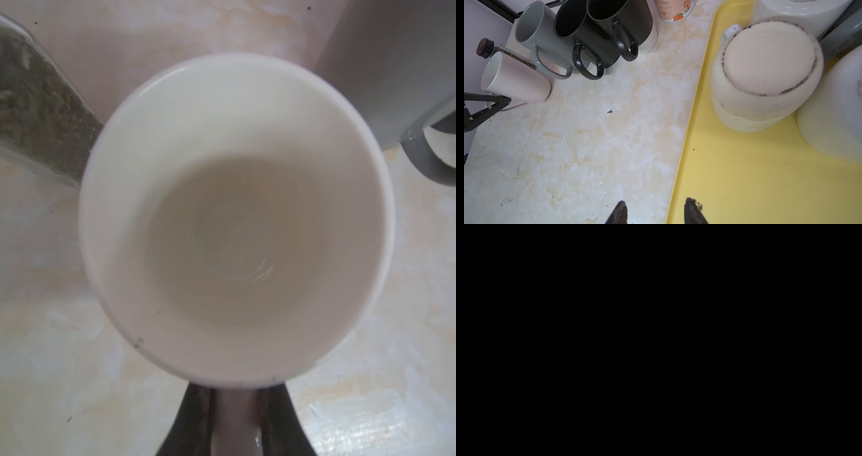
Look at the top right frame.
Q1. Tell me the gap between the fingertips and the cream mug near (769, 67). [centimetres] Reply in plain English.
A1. The cream mug near (769, 67) is located 13.5 centimetres from the end effector's fingertips.

